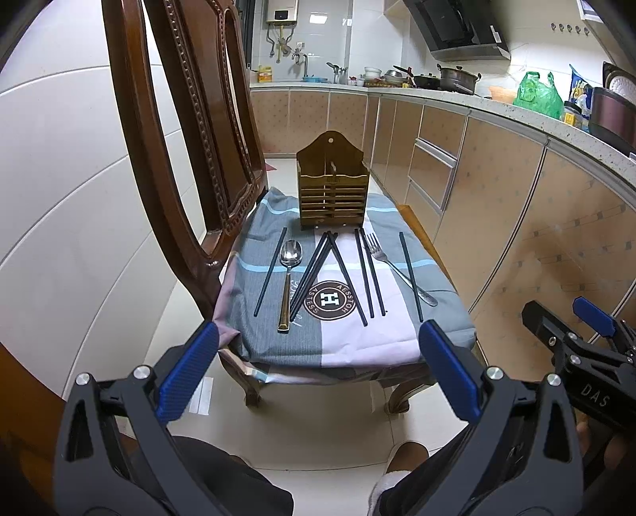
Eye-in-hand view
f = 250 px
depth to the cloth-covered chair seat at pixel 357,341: 0.302 meters.
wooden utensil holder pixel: 331,181
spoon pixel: 289,274
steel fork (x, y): 391,266
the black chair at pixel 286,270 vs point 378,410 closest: Not in view.
